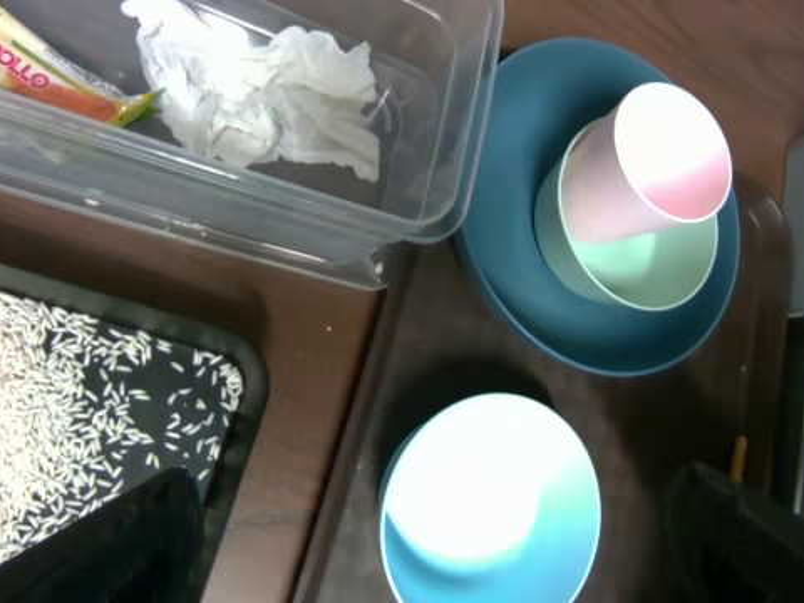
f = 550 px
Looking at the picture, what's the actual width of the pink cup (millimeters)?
In reality, the pink cup is 91 mm wide.
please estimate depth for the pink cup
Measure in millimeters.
From the lens, the pink cup is about 305 mm away.
